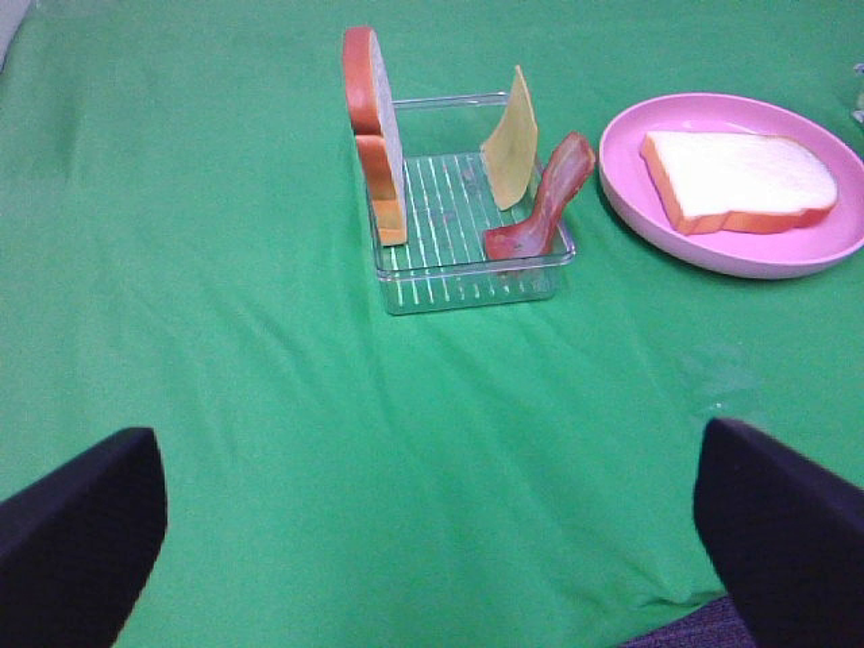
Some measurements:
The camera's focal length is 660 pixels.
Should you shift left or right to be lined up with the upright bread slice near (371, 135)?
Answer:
left
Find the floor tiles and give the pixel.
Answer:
not found
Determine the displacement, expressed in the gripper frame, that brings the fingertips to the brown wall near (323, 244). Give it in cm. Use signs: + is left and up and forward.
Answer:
not found
